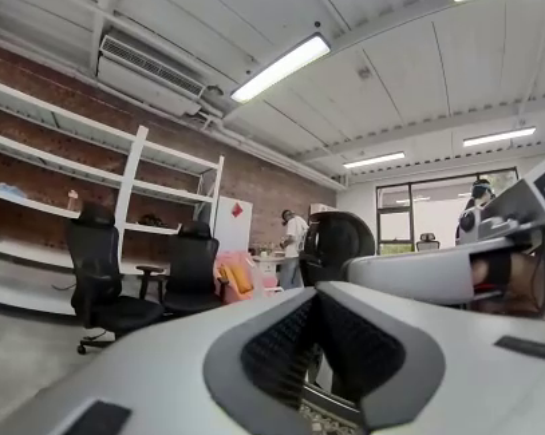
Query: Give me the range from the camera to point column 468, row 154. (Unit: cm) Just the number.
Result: 237
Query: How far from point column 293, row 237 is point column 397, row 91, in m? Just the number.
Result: 2.19
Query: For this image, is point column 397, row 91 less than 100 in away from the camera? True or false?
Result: True
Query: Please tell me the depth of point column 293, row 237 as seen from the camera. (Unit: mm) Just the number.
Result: 2713
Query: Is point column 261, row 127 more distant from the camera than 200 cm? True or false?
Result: True
